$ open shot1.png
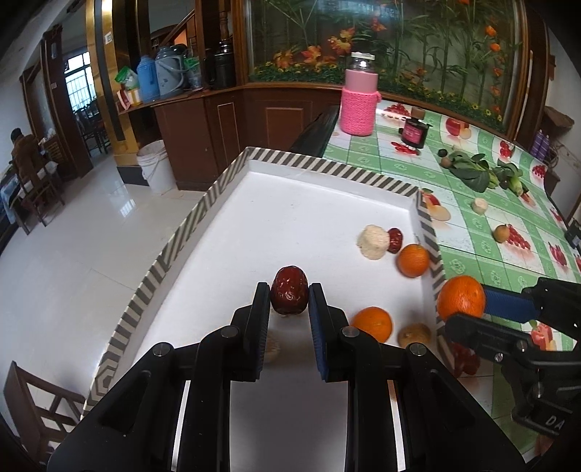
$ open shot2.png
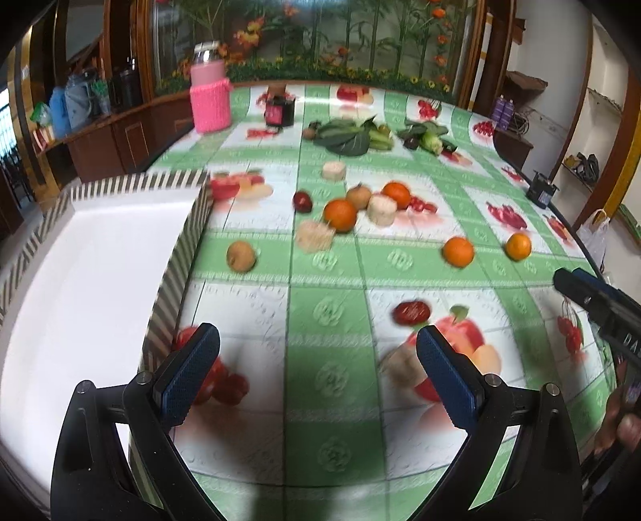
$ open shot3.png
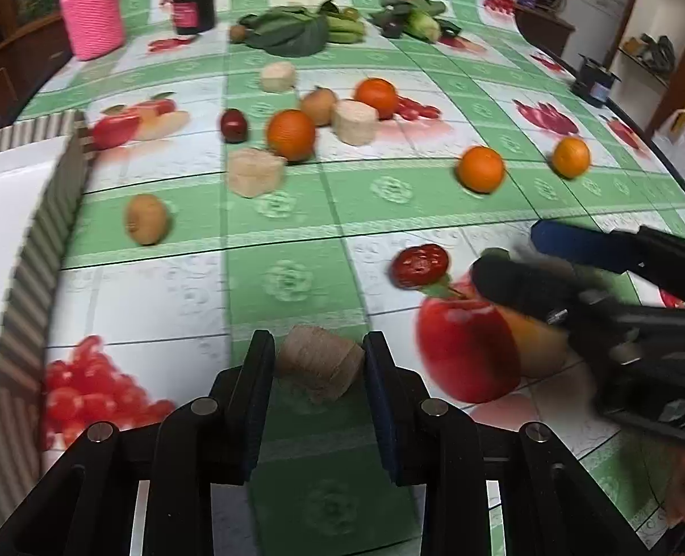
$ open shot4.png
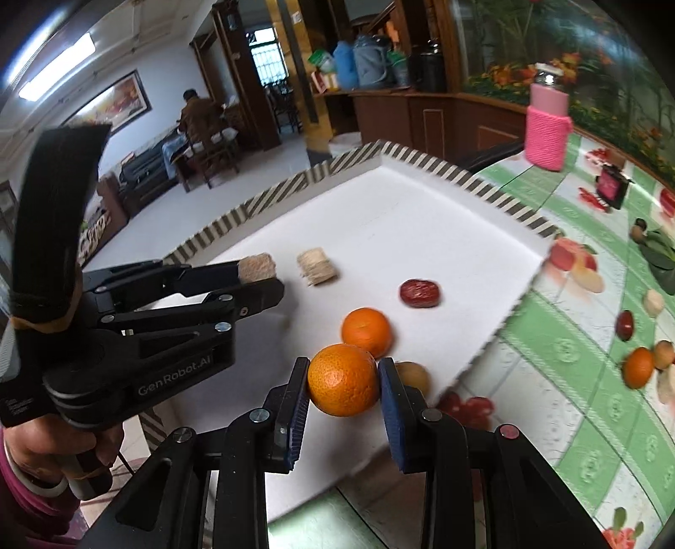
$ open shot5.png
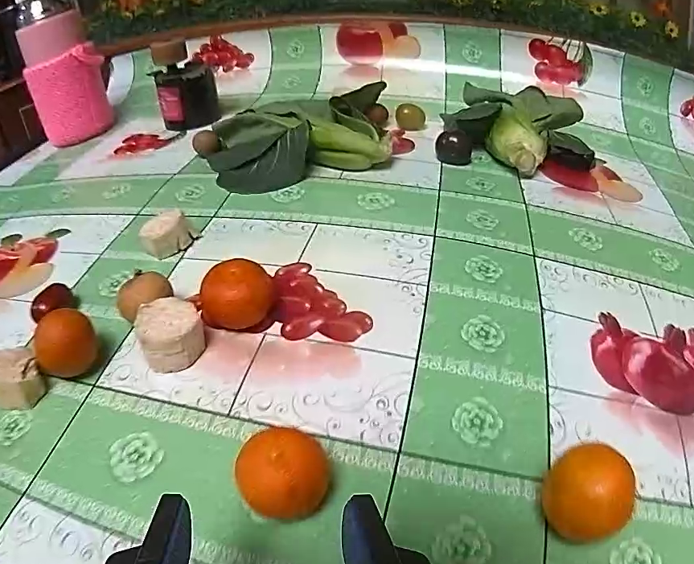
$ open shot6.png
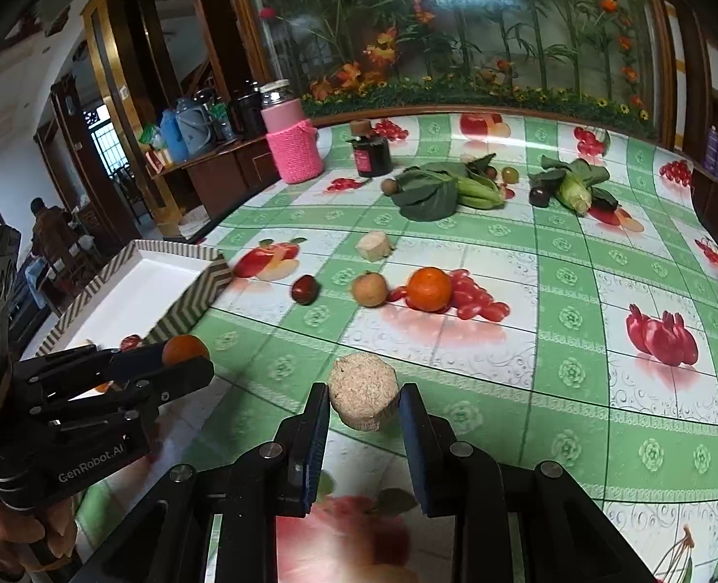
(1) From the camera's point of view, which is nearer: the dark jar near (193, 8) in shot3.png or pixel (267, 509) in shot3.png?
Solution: Pixel (267, 509) in shot3.png.
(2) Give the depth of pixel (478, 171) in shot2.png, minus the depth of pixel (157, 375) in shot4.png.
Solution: 12.8 in.
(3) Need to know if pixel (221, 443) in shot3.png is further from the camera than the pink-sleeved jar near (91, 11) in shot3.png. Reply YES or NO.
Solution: NO.
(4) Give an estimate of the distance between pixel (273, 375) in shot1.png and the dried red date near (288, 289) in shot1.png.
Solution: Around 2.8 in.
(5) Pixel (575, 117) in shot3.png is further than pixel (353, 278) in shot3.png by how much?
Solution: Around 6.4 in.
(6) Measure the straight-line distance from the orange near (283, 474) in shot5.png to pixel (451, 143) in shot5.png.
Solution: Around 11.4 in.
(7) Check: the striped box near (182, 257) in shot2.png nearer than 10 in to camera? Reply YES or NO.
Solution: YES.
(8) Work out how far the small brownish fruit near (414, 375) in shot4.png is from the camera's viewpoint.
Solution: Around 5.1 in.
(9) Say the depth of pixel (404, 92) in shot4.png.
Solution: Around 39.3 in.
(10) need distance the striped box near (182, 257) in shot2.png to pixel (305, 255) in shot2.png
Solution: Around 4.0 in.
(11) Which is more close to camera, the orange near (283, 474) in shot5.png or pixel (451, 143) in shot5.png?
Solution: The orange near (283, 474) in shot5.png.
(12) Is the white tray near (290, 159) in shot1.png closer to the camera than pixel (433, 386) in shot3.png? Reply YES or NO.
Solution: NO.
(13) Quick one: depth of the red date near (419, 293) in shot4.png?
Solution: Around 6.6 in.
